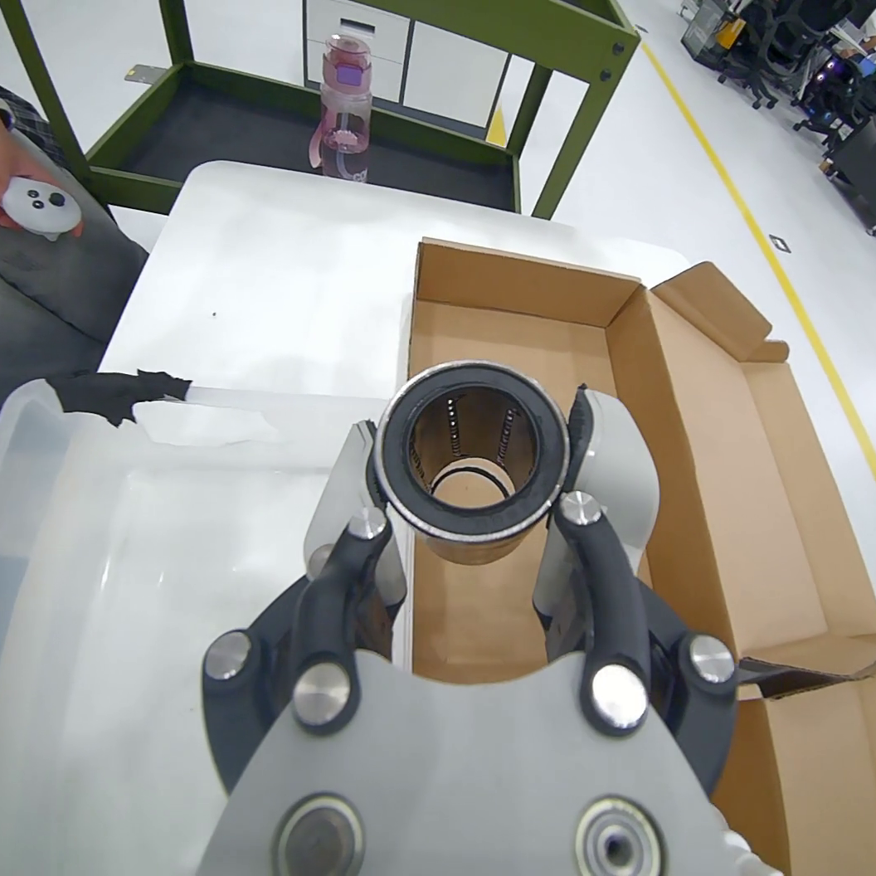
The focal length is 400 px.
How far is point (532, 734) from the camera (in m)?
0.05
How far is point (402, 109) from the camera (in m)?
1.58
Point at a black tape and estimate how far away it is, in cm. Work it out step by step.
Location: (109, 396)
Edge pixels: (59, 400), (185, 396)
Apparent size = sqrt((185 - 59)^2 + (400 - 396)^2) = 126 px
True size ≈ 6.4 cm
Distance = focal length * true size / apparent size = 400 * 6.4 / 126 = 20.3 cm
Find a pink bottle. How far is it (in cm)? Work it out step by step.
Location: (341, 138)
Edge pixels: (322, 106), (371, 109)
Apparent size = sqrt((371 - 322)^2 + (109 - 106)^2) = 49 px
True size ≈ 7.3 cm
Distance = focal length * true size / apparent size = 400 * 7.3 / 49 = 59.6 cm
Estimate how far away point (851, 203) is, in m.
2.69
